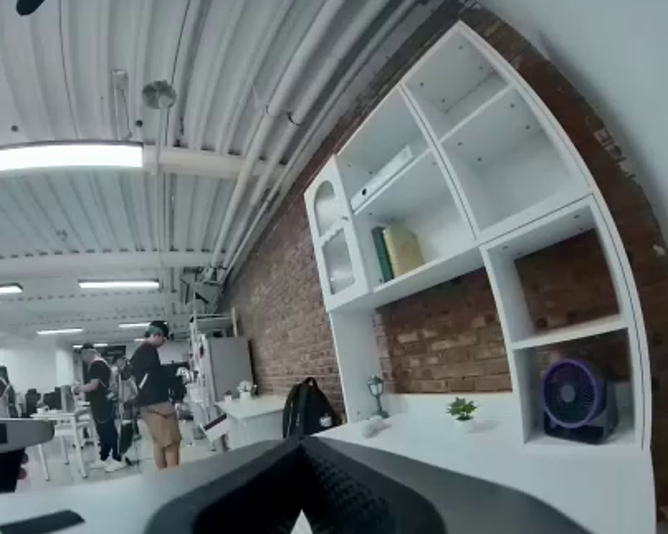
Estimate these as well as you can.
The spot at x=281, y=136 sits 1.74 m from the camera.
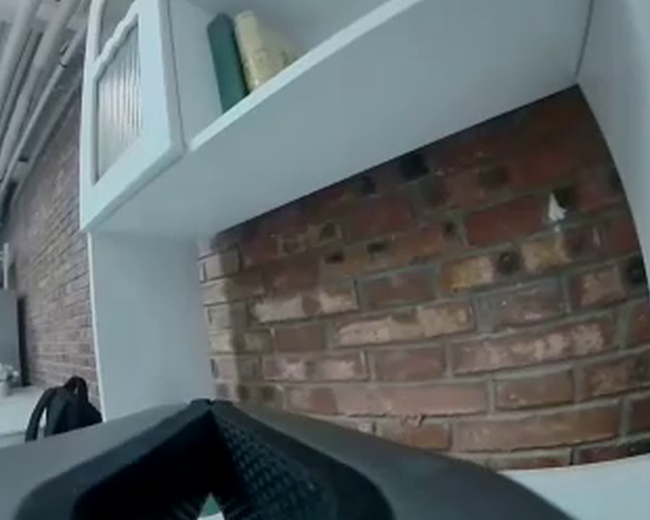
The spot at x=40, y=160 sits 1.68 m from the camera.
